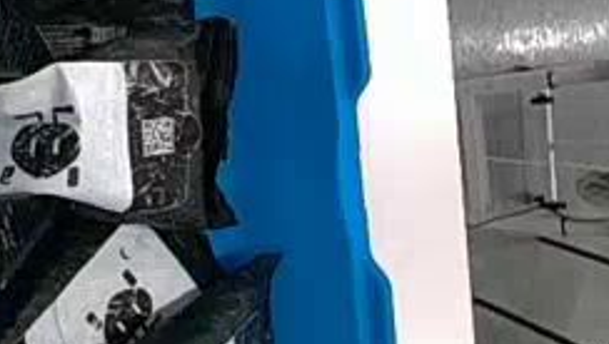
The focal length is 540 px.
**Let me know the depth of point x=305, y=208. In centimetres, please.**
approx. 25.8 centimetres

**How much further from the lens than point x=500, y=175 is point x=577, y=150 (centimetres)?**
approx. 44.7 centimetres

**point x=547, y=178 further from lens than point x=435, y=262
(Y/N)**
Y

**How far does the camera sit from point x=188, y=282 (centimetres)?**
approx. 23.2 centimetres

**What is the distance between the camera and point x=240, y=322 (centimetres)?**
approx. 23.5 centimetres

